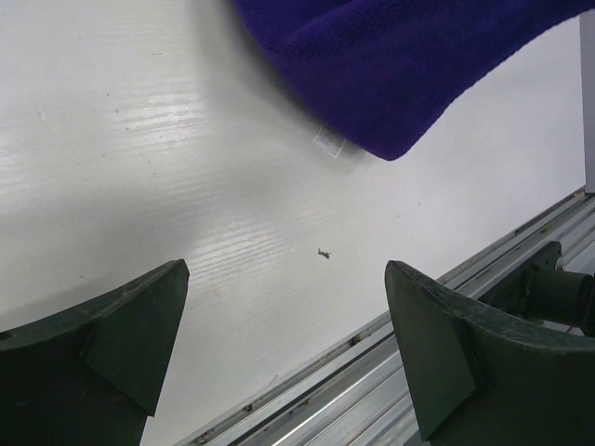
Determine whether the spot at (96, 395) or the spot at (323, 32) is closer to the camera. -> spot at (96, 395)
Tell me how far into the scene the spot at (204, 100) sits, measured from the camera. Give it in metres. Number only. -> 0.206
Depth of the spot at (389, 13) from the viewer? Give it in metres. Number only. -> 0.172
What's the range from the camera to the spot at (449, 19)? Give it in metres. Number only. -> 0.171
